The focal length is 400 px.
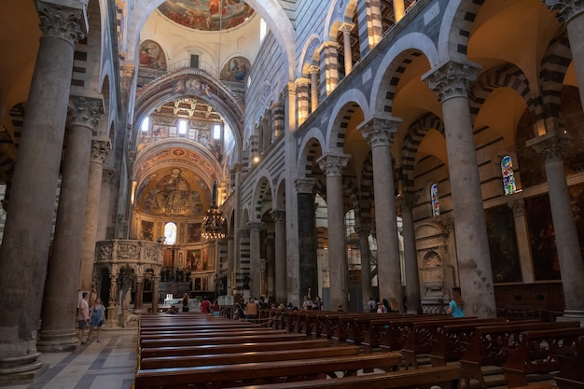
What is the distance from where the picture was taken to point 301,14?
59.0ft

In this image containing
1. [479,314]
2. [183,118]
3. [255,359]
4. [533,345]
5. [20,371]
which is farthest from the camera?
[183,118]

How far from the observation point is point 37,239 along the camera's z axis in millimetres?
5258

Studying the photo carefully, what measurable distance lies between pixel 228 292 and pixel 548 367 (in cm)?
2422

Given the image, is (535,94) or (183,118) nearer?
(535,94)

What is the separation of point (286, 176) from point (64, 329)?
10997 millimetres

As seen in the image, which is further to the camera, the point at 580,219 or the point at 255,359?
the point at 580,219

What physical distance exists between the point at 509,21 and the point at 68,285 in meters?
12.0

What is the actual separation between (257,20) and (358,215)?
16844 mm

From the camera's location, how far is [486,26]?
10508 millimetres

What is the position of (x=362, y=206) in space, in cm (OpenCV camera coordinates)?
(338, 58, 1933)

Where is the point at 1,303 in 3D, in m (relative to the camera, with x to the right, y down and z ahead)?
(-3.54, 1.33, 4.91)

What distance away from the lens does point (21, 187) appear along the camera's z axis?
5285mm

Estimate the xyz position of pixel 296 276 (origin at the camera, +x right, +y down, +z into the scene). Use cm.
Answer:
(16, 320, 1570)

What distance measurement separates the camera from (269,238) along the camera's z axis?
88.8 ft

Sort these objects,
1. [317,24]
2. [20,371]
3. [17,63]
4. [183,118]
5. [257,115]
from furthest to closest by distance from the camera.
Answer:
[183,118] > [257,115] > [317,24] > [17,63] > [20,371]

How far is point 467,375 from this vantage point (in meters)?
3.88

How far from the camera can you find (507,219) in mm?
14242

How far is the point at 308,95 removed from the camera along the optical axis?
1719 cm

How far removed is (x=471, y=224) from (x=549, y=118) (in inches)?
217

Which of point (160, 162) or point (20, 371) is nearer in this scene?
point (20, 371)

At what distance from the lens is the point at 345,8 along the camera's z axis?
44.8 ft

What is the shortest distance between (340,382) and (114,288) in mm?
11901
